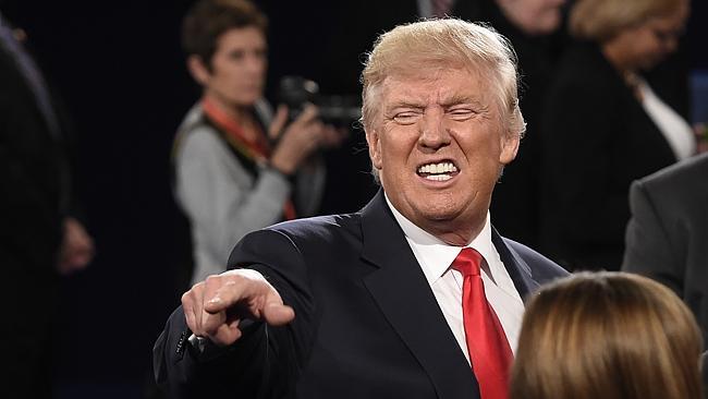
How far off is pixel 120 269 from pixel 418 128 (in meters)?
7.31

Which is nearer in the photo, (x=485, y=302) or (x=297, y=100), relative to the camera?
(x=485, y=302)

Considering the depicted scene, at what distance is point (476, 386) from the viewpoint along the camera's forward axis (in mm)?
4617

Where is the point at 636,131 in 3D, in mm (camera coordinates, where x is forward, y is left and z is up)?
(8766, -789, 190)

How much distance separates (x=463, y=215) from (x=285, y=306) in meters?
1.01

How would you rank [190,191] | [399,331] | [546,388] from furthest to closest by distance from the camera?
1. [190,191]
2. [399,331]
3. [546,388]

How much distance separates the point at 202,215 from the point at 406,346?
3964 millimetres

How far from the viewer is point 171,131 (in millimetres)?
12031

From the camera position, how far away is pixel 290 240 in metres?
4.71

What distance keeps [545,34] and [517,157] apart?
1000 mm

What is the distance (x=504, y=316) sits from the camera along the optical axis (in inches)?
195

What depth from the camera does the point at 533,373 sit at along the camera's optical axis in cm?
396

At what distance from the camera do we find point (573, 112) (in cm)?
877

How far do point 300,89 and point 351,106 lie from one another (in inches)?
12.1

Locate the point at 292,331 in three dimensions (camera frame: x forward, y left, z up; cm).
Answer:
(456, 9, -19)

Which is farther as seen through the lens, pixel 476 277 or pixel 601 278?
pixel 476 277

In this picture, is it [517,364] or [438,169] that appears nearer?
[517,364]

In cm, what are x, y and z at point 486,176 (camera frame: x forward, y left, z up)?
(503, -21, 4)

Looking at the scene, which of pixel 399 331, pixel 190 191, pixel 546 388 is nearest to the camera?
pixel 546 388

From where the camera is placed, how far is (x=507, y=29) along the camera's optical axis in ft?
30.8

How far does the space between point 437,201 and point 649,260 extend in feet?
3.16

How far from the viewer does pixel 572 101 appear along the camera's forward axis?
8.78 meters

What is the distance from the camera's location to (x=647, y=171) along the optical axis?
8656 mm
